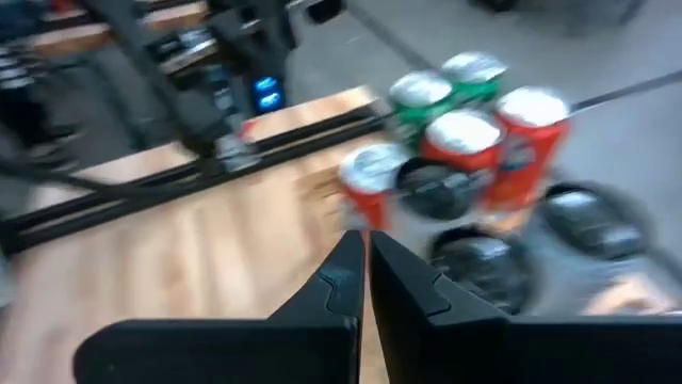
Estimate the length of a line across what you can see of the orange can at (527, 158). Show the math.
True span ≈ 12.4 cm
Edge pixels: (522, 207), (535, 86)
Span in the image = √((535 - 522)² + (207 - 86)²) = 122 px
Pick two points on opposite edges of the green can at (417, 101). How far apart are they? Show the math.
True span ≈ 7.4 cm
Edge pixels: (393, 133), (439, 75)
Span in the image = √((439 - 393)² + (133 - 75)²) = 74 px
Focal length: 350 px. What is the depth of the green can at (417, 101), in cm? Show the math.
Distance = focal length × true span / span in the image = 350 × 7.4 / 74 = 35.0 cm
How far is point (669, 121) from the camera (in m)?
1.926
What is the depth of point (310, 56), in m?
2.844
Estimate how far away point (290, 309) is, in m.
0.061
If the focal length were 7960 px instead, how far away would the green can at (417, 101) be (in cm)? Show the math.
Distance = focal length × true span / span in the image = 7960 × 7.4 / 74 = 796.0 cm
